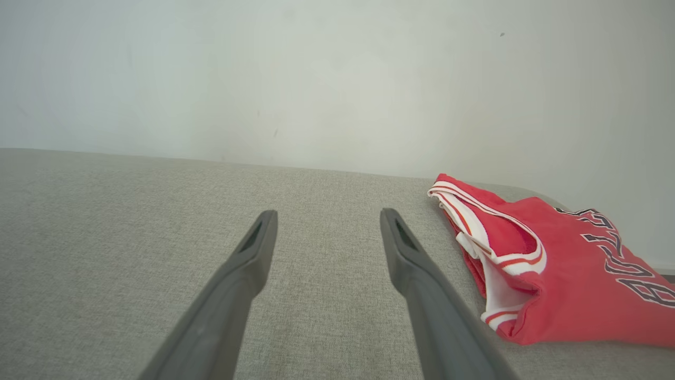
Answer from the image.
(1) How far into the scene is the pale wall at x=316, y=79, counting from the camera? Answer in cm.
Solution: Around 44.9 centimeters
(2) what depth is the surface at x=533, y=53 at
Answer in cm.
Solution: Around 40.5 centimeters
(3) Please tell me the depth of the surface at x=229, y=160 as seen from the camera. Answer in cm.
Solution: Around 53.8 centimeters
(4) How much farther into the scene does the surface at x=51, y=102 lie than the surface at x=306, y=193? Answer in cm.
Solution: Around 18.2 centimeters
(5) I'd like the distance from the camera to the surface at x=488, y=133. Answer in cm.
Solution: Around 48.0 centimeters
